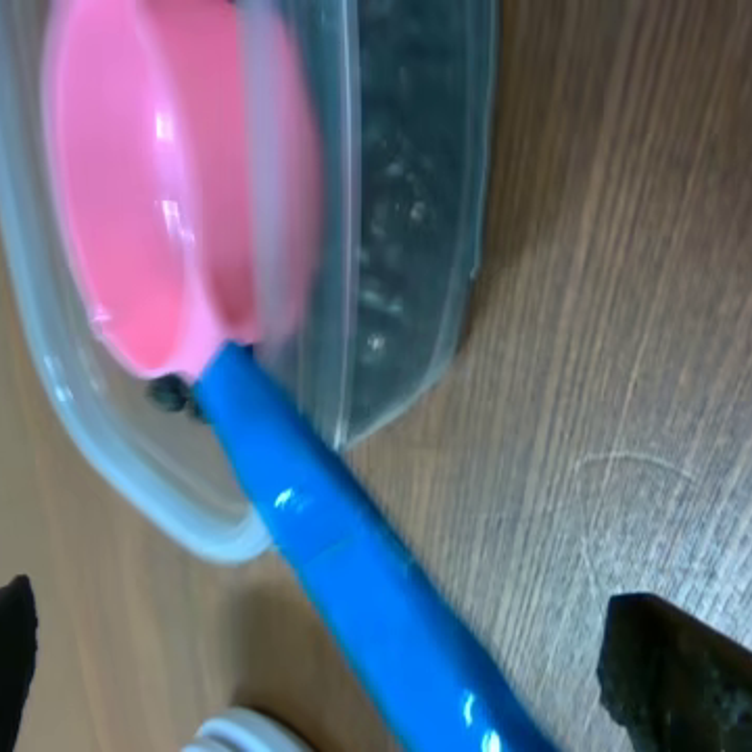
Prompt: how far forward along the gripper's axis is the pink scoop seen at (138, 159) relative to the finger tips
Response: about 8.7 cm

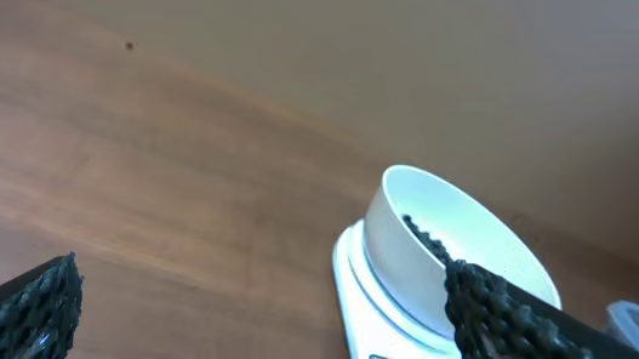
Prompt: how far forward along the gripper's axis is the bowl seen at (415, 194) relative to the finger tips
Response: about 26.8 cm

